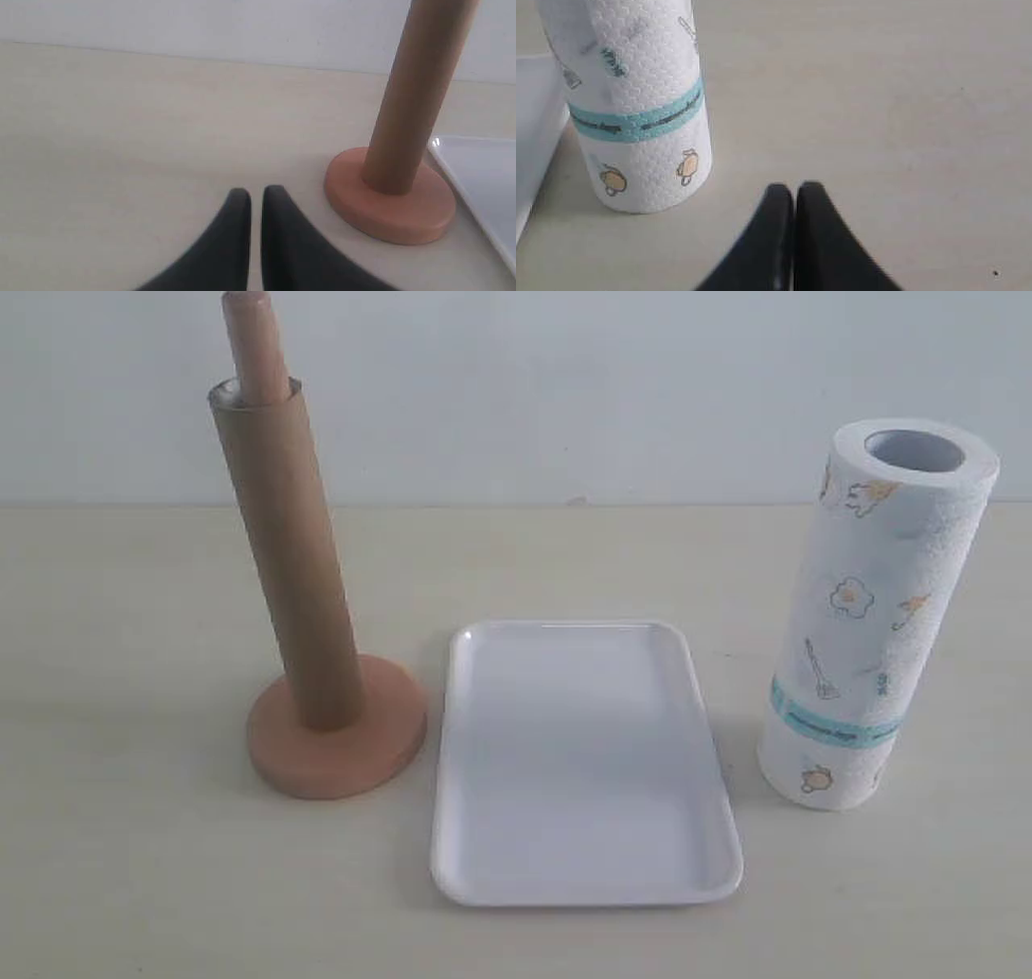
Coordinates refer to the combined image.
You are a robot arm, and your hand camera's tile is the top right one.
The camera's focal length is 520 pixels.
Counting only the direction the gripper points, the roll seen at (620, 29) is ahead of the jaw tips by 0.161 meters.
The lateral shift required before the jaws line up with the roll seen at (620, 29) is 0.089 meters to the left.
